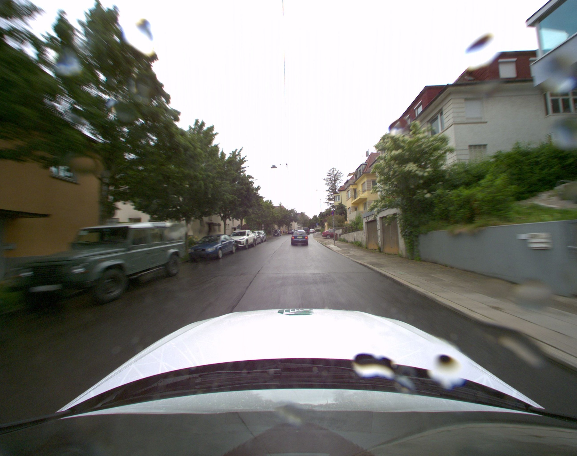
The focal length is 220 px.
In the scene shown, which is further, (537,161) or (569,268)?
(537,161)

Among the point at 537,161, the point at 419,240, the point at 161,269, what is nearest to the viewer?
the point at 161,269

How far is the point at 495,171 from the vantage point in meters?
9.55

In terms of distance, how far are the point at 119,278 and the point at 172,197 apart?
782 cm

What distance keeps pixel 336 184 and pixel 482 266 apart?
75.9 metres

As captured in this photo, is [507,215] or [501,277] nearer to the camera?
[501,277]

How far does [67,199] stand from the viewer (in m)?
10.4

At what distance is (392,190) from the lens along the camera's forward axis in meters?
9.53

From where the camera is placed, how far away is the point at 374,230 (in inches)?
573

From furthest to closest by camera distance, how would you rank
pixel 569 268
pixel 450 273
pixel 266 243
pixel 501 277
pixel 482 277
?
pixel 266 243, pixel 450 273, pixel 482 277, pixel 501 277, pixel 569 268

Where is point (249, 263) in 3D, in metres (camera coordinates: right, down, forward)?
(-1.98, 1.66, 9.89)

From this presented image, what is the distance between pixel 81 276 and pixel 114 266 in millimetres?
849

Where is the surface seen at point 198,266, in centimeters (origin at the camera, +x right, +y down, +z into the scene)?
(-518, 219, 1193)

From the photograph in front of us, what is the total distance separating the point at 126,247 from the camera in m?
5.88

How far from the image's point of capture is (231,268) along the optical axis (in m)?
8.78

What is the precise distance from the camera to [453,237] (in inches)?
287

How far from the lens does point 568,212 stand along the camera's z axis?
6.49 metres

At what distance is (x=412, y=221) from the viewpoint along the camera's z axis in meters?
9.44

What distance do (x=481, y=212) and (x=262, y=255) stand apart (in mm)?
9908

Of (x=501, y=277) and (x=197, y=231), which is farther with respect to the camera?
(x=197, y=231)

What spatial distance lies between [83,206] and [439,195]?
16.8 meters

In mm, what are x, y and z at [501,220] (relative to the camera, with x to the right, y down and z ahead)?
(5924, -171, 6108)

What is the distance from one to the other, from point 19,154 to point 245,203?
743 inches
